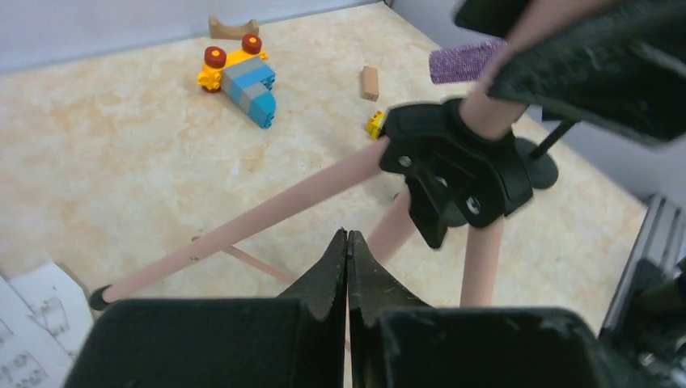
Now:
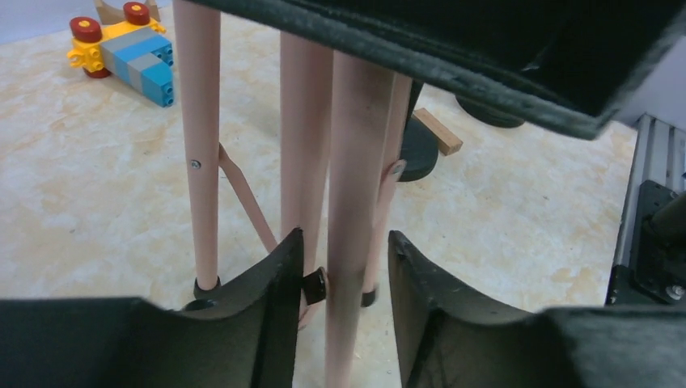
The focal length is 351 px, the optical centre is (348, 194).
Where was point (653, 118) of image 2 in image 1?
[663, 198]
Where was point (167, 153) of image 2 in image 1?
[267, 173]
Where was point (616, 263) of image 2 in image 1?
[605, 325]
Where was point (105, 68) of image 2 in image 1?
[220, 87]
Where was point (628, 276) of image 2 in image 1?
[612, 338]
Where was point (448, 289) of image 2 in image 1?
on the gripper
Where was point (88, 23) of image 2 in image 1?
[218, 53]
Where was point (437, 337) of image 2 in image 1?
on the gripper
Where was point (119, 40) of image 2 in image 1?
[236, 67]
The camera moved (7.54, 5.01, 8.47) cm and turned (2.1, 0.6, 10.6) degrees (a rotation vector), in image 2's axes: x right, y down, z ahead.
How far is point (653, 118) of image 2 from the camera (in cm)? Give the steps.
Same point in image 1: (663, 198)
Lens distortion: small
Without the rotation = (663, 198) rotated by (-2.1, -0.6, -10.6) degrees = (652, 154)
Shift in y = 154 - 118 = 36 px
Pixels from centre = 154 - 194 = -40 px
Depth = (focal length * move down - pixels from centre * move ahead) / shift = (351 * 5.01 - (-40) * 8.47) / 36 = (1758.51 - (-338.8)) / 36 = 2097.31 / 36 = 58.3 cm
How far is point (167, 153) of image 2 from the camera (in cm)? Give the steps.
Same point in image 1: (267, 173)
Lens distortion: small
Without the rotation = (267, 173) rotated by (-2.1, -0.6, -10.6) degrees = (262, 201)
Shift in x = 262 - 167 = 95 px
Pixels from centre = 262 - 348 = -86 px
Depth = (focal length * move right - pixels from centre * move ahead) / shift = (351 * 7.54 - (-86) * 8.47) / 95 = (2646.54 - (-728.42)) / 95 = 3374.96 / 95 = 35.5 cm
